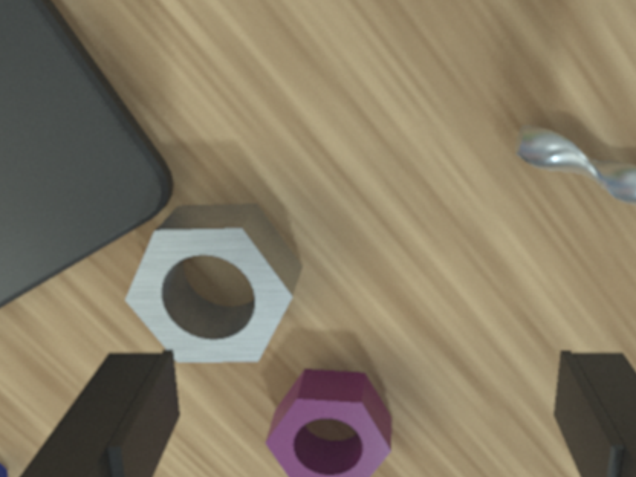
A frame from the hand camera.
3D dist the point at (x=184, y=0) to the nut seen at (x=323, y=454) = 13.5 centimeters
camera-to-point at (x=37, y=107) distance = 19.4 centimeters
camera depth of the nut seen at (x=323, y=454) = 22.4 centimeters
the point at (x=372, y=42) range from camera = 18.6 centimeters
